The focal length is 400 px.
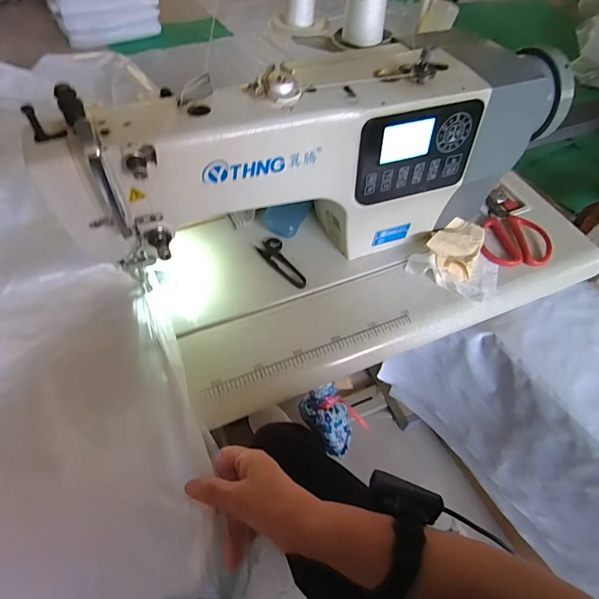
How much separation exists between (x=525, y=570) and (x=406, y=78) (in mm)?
474

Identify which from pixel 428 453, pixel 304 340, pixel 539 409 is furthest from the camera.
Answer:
pixel 428 453

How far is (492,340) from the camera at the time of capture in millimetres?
782

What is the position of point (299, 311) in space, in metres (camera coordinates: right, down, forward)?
(0.000, 0.015, 0.521)

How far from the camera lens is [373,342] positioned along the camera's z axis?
506mm

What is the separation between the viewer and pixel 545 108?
1.629ft

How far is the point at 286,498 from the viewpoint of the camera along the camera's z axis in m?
0.364

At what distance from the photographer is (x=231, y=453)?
41.6cm

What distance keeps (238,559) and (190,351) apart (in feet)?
0.730

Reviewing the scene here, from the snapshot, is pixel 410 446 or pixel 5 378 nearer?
pixel 5 378

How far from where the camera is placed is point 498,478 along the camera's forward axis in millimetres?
866

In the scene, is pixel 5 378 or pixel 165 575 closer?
pixel 165 575

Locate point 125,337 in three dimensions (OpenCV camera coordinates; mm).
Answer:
(-220, 48, 505)

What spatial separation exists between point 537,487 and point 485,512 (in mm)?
331

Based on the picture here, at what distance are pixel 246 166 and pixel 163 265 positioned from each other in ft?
0.730

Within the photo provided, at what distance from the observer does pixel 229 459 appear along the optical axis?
411 mm

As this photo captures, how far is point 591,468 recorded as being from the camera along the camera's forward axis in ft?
2.209

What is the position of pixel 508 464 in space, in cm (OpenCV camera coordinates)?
(43.7, 34.5, 83.5)

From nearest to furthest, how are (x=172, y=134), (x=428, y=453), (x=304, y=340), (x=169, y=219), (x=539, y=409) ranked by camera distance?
(x=172, y=134) → (x=169, y=219) → (x=304, y=340) → (x=539, y=409) → (x=428, y=453)

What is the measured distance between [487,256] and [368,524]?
1.361 feet

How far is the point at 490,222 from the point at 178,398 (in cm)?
52.6

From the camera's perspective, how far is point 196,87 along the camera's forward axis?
0.376m

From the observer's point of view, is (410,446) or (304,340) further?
(410,446)
